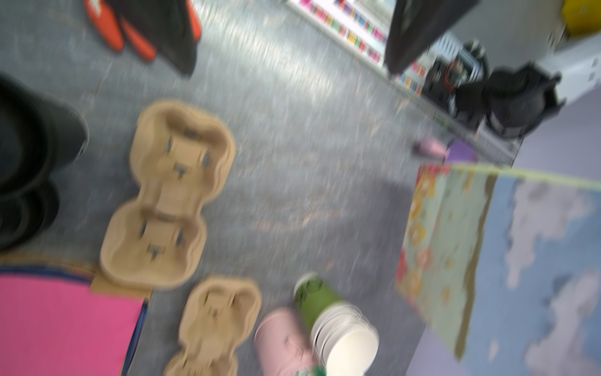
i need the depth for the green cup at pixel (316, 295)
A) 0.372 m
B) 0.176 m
A
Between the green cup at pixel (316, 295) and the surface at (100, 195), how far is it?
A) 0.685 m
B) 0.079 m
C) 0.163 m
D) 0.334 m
D
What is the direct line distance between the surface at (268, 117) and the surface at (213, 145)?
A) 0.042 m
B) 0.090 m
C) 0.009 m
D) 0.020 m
B
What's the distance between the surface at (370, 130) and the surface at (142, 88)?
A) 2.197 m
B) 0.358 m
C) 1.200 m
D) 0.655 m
B
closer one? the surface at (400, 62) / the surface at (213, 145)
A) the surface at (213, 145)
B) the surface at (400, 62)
B
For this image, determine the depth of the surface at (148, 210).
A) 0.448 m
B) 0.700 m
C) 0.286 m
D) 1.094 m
C
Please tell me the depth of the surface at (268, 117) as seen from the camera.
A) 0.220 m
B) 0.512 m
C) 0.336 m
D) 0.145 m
C
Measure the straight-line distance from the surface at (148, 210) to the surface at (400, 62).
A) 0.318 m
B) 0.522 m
A
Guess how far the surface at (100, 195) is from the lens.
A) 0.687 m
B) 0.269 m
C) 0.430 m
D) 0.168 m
B
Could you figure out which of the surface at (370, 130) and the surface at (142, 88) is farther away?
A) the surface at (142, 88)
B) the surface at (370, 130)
B
